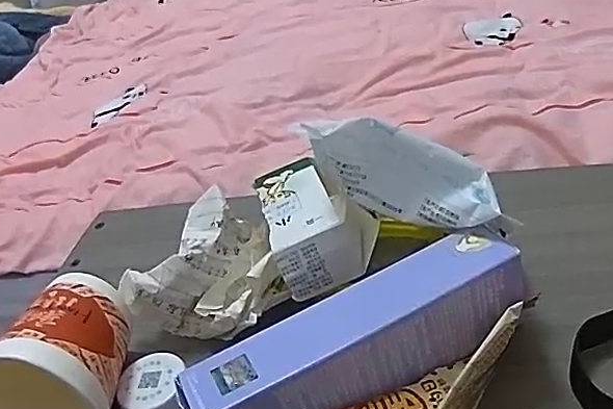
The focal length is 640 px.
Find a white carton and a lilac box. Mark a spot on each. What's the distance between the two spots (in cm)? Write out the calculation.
White carton: at (311, 226), depth ≈ 30.4 cm
Lilac box: at (352, 351), depth ≈ 24.4 cm
Offset across the image ≈ 5.5 cm
Depth offset = 30.4 − 24.4 = 6.0 cm
Total distance = √(offset across the image² + depth offset²) = √(5.5² + 6.0²) = 8.1 cm
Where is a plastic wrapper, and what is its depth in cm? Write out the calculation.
Location: (415, 174)
Opposite edges: (305, 136), (512, 226)
Size in the image = √((512 − 305)² + (226 − 136)²) = 226 px
Actual size ≈ 10.2 cm
Distance = focal length × actual size / size in the image = 640 × 10.2 / 226 = 28.9 cm
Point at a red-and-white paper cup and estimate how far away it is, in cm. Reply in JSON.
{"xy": [61, 361], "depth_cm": 24.0}
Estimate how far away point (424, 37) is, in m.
0.870
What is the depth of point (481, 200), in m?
0.277
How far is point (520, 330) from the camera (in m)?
0.291
